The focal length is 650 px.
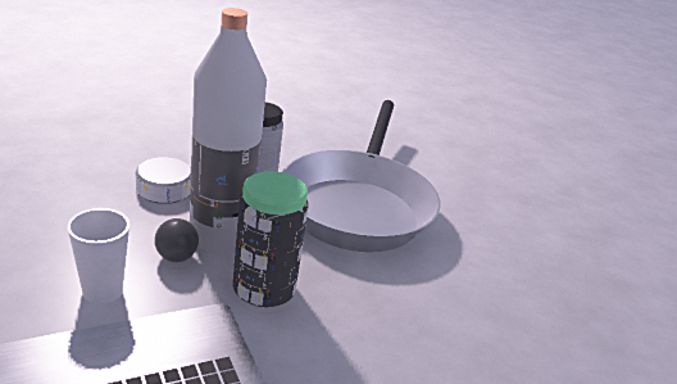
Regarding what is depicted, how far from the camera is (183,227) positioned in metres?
0.807

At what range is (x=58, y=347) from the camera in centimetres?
66.3

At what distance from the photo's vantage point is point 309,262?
2.872ft

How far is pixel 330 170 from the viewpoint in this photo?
1.063m

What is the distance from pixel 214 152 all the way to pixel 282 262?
0.525 ft

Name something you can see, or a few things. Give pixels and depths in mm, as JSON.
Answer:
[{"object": "bottle", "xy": [225, 131], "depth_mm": 770}, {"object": "jar", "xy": [269, 238], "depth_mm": 725}, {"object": "pan", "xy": [364, 195], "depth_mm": 1038}, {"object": "can", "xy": [163, 180], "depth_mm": 930}]

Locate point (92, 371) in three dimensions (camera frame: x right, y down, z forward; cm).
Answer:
(-25.1, 18.3, 64.4)

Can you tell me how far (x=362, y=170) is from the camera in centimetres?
107.4

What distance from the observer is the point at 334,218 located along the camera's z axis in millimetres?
968

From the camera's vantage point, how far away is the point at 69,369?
0.641 m

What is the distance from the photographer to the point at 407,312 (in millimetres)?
820

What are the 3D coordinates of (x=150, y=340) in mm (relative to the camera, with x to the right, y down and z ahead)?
(-205, 162, 693)
